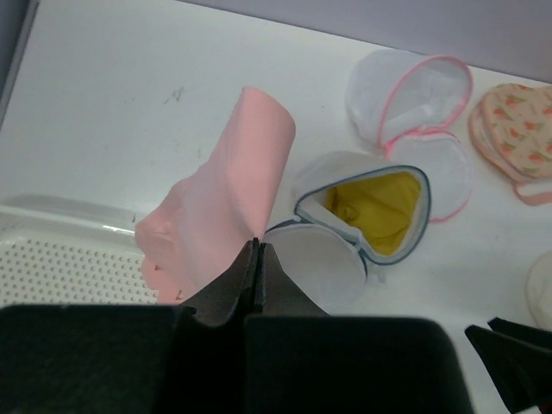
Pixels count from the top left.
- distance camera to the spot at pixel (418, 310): 549mm.
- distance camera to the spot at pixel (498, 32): 550mm.
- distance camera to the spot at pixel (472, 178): 581mm.
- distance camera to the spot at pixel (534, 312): 564mm.
